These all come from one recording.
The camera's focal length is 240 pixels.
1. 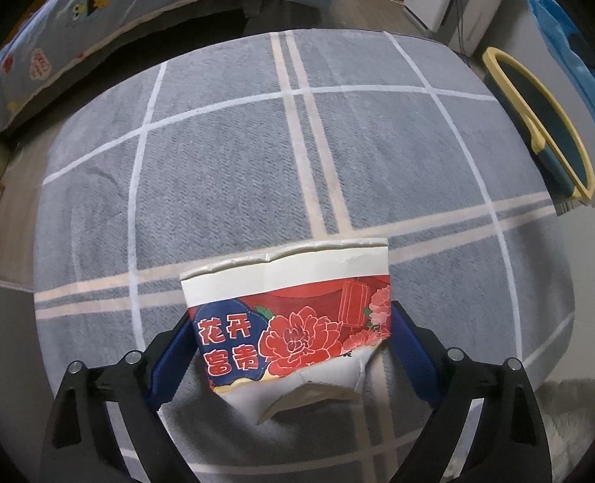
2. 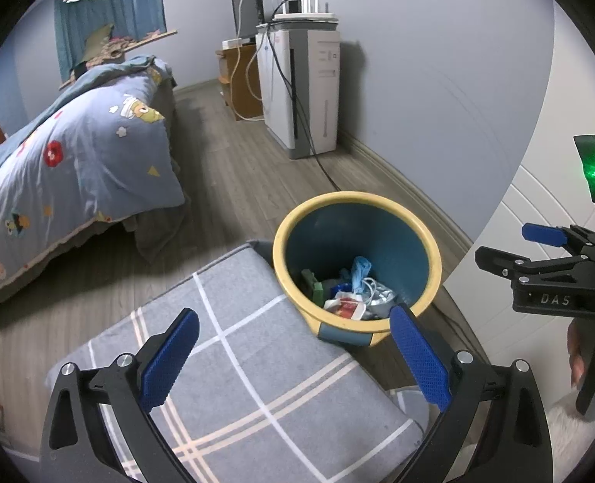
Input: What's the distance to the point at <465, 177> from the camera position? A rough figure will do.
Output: 54 cm
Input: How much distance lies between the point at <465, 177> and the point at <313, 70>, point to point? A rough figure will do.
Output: 65 cm
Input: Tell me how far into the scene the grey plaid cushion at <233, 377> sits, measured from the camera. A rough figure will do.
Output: 26 cm
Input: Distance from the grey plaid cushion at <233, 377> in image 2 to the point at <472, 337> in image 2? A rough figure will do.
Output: 59 cm
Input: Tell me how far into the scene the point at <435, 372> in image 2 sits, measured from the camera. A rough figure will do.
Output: 6 cm
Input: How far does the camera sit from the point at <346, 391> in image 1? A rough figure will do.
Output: 9 cm
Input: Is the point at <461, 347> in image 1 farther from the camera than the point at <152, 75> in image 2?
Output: no
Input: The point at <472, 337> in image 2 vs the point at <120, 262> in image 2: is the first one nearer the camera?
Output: yes
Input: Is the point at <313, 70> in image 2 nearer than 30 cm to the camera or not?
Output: no
